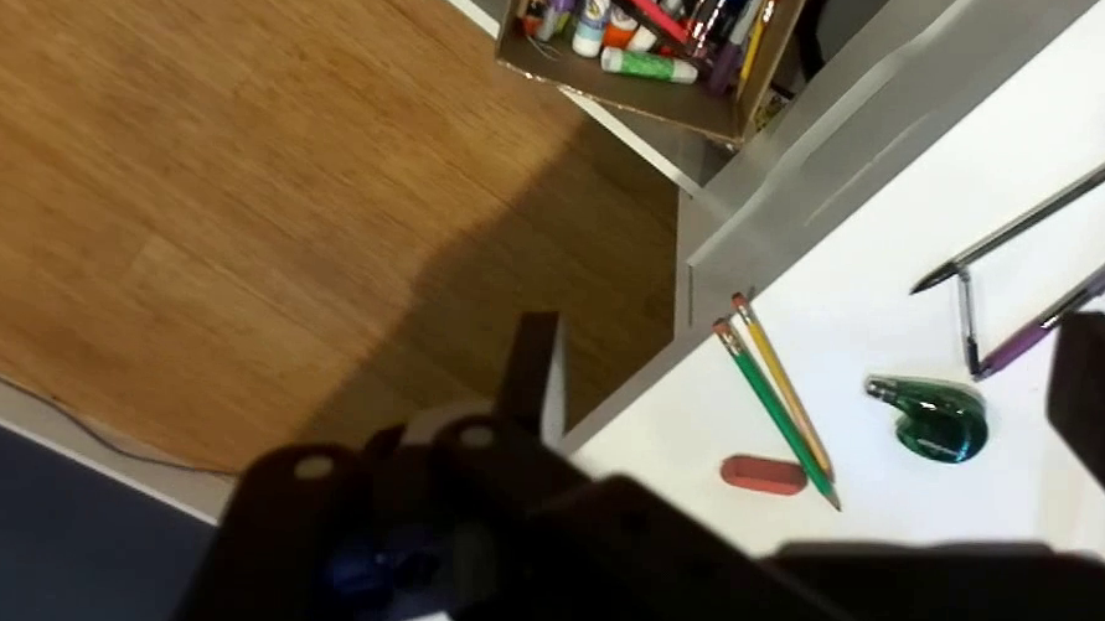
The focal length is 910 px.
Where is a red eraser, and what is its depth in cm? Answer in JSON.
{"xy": [765, 475], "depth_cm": 61.5}
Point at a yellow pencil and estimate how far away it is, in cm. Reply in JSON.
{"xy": [738, 299], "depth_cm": 54.9}
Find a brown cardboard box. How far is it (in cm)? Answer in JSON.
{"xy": [677, 103], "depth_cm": 72.3}
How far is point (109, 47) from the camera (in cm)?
127.4
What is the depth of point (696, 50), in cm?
71.8
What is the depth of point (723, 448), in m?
0.61
